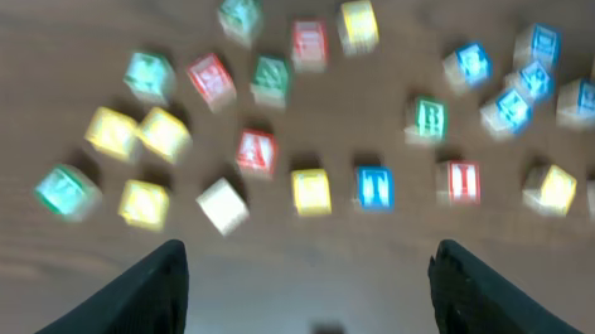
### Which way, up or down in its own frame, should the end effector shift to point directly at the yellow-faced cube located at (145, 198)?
down

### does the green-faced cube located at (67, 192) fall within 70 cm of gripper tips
Yes

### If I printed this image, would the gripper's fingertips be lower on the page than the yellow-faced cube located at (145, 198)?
Yes

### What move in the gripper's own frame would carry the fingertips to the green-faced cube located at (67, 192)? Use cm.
19.2 left / 12.5 down / 19.6 forward

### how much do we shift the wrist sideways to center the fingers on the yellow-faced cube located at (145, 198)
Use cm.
13.2 left

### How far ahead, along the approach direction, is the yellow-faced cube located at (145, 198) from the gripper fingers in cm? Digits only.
20.0

